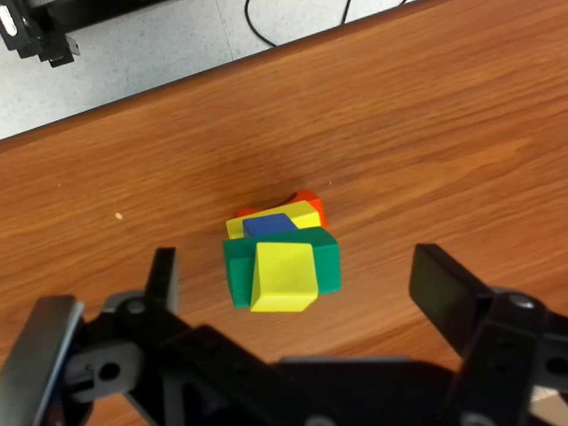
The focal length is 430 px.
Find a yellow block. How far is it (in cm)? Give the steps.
Pixel: (284, 280)
Opposite edges: (284, 311), (286, 243)
Size in the image = sqrt((286 - 284)^2 + (311 - 243)^2) = 68 px
True size ≈ 3.7 cm
Distance = focal length * true size / size in the image = 430 * 3.7 / 68 = 23.4 cm
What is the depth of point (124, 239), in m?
0.334
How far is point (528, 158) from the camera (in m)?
0.355
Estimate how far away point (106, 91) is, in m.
0.977
